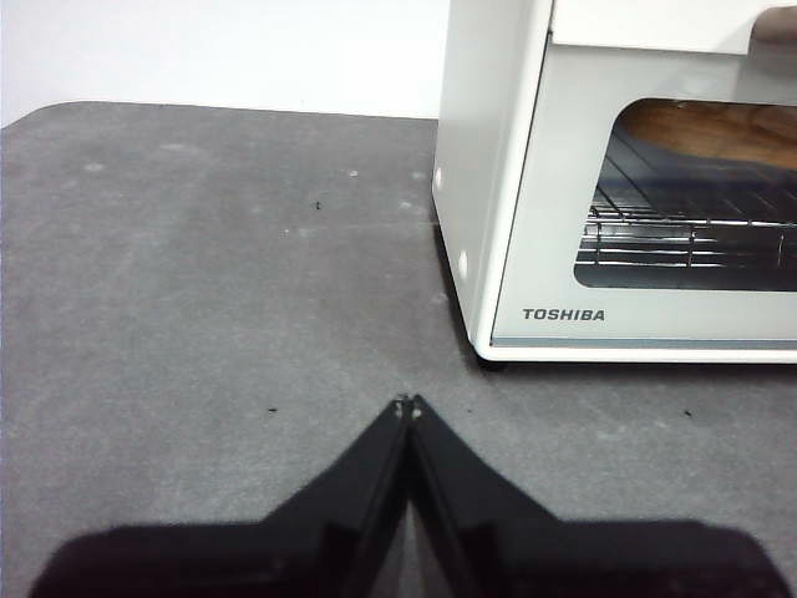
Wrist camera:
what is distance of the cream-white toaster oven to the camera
roughly 23.1 cm
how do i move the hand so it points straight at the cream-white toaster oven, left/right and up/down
6.9 cm right, 4.3 cm up
